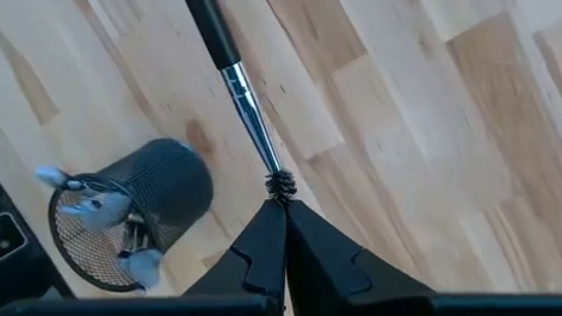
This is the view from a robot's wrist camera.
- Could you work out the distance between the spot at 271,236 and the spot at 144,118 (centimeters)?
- 28.3 cm
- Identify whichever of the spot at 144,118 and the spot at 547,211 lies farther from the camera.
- the spot at 144,118
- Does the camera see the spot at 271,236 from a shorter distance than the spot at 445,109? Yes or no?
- yes
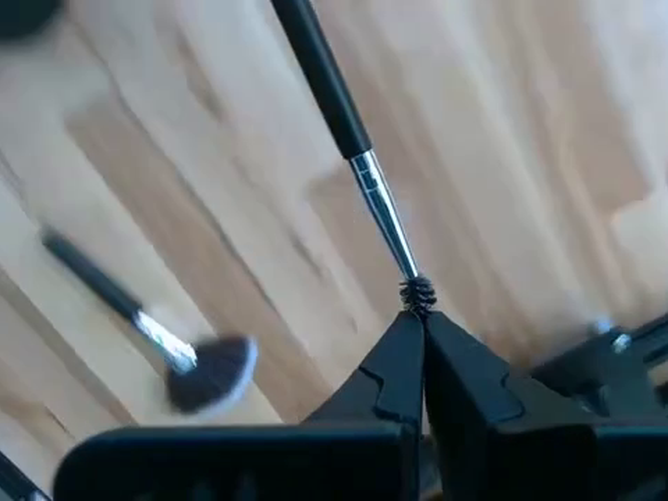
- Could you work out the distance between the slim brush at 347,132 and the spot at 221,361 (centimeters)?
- 23.9 cm
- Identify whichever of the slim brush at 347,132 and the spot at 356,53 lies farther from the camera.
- the spot at 356,53
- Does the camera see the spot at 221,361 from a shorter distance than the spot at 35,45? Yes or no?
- no
